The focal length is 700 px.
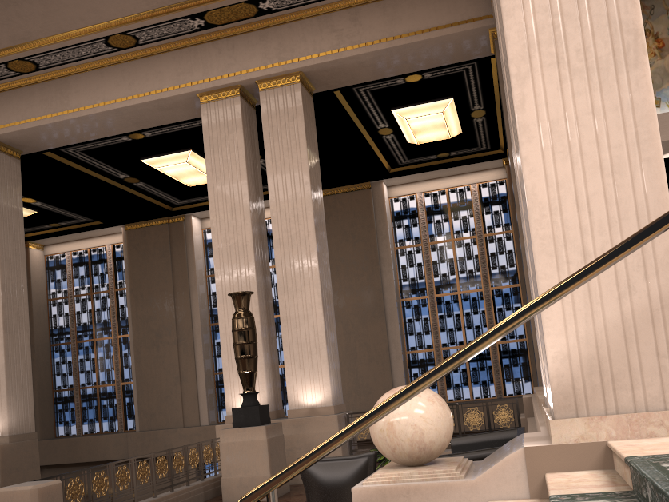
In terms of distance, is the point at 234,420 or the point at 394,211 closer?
the point at 234,420

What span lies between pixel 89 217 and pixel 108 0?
8796 millimetres

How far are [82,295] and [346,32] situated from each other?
41.6ft

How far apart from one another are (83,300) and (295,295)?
11.6 metres

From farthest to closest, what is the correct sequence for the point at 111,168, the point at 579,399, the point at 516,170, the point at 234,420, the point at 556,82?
the point at 111,168
the point at 234,420
the point at 516,170
the point at 556,82
the point at 579,399

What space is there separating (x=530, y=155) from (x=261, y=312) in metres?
7.72

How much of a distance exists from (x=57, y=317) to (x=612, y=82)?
1937 centimetres

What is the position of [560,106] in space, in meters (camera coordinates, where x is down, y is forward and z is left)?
(-0.77, 3.86, -1.21)

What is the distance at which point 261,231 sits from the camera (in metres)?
11.7

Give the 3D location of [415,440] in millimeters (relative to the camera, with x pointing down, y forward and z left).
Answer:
(1075, 3919, -458)

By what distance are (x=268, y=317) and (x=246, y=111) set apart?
343 cm

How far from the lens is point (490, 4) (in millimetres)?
10628

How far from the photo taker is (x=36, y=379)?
64.1 ft

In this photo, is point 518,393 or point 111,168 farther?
point 518,393

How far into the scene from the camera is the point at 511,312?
1712cm

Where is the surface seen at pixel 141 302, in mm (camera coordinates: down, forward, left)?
(1403, 19041, 5233)

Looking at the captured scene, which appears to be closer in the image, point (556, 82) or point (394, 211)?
point (556, 82)

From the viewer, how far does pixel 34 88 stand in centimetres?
1253

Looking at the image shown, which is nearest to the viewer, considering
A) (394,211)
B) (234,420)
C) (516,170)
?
(516,170)

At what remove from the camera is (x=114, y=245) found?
20288 millimetres

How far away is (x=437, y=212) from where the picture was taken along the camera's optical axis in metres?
18.0

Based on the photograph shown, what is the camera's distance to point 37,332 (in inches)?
785

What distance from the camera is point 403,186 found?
18.3m
